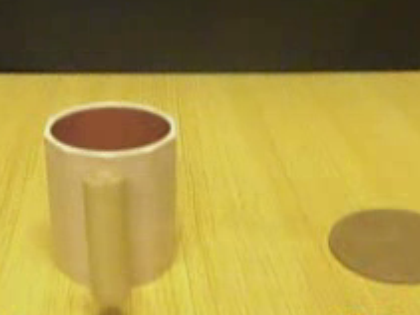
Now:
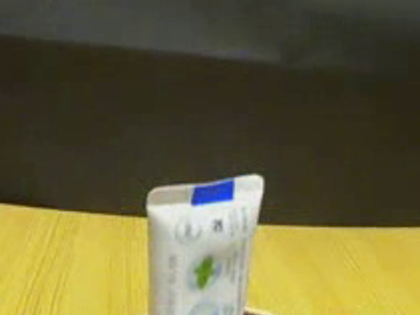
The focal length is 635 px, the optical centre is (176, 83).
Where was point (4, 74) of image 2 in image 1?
out of view
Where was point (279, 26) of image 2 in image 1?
out of view
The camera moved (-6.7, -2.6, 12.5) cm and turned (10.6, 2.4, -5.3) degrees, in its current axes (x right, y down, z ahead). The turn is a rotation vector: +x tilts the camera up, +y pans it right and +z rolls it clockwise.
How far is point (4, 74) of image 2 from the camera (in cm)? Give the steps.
Match in image 1: out of view, so can't triangulate
Depth by eye ≈ 51.9 cm
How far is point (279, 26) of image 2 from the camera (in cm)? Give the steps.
Match in image 1: out of view, so can't triangulate
Depth by eye ≈ 52.6 cm
